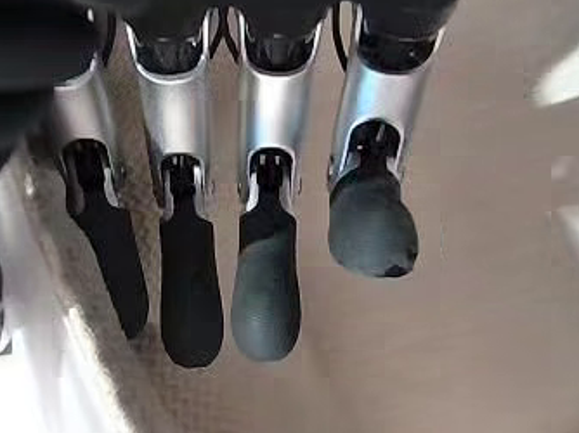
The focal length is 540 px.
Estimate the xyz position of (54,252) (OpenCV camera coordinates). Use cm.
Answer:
(-4.7, 0.6, 10.5)

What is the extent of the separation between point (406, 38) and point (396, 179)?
0.029 m

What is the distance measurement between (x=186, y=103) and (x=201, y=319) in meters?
0.047

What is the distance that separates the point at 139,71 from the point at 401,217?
0.202 feet

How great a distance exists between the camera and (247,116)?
0.128m

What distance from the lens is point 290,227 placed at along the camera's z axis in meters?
0.139

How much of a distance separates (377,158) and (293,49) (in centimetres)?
2.9

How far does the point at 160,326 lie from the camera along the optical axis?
0.427 feet

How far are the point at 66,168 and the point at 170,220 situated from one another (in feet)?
0.086

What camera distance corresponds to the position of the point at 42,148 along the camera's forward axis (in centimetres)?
11.3

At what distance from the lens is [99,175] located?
11.9 cm

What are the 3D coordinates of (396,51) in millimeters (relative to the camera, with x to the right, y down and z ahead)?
(19, -30, 117)

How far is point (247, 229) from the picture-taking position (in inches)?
5.28

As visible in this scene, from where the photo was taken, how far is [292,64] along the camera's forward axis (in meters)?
0.122

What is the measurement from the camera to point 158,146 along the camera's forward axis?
116 millimetres

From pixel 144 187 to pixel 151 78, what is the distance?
0.059 meters

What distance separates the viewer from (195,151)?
12.7 cm

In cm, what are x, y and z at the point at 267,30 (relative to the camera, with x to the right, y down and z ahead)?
(-0.4, -3.1, 10.2)
